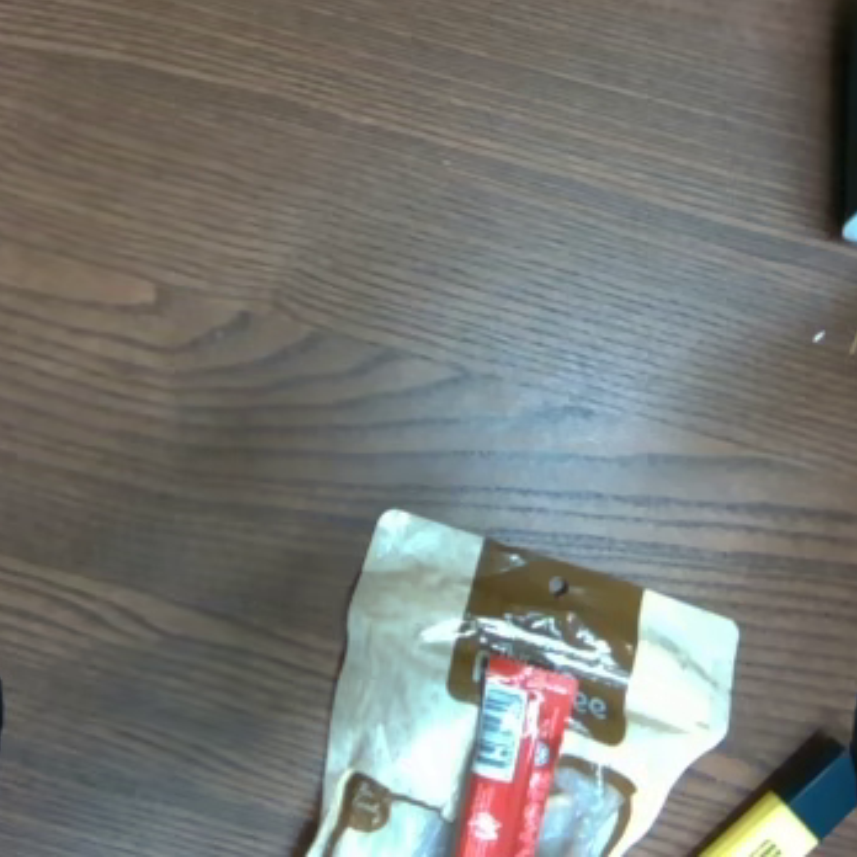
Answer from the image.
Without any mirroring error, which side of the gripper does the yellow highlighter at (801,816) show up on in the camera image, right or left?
Right

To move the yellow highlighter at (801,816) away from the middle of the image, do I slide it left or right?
Right

